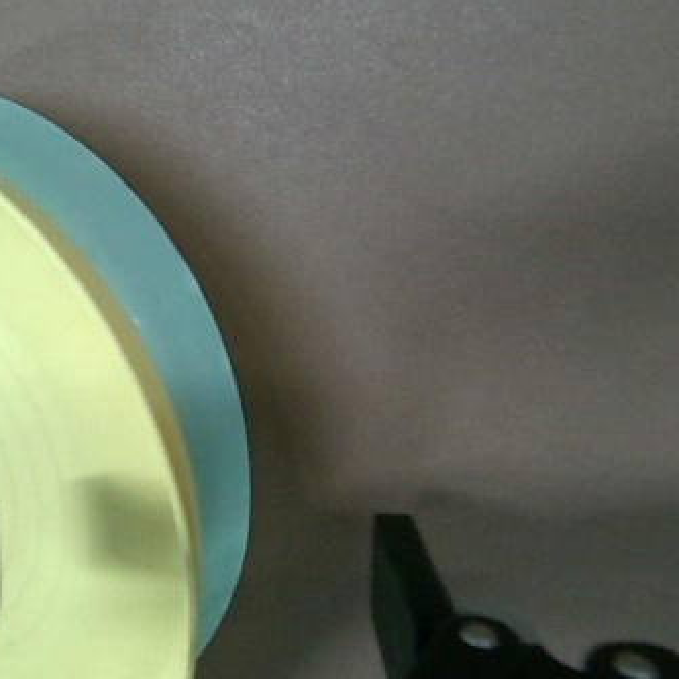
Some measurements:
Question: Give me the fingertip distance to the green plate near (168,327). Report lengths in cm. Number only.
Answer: 4.6

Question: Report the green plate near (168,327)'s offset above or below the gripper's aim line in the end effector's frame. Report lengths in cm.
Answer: up by 4.3

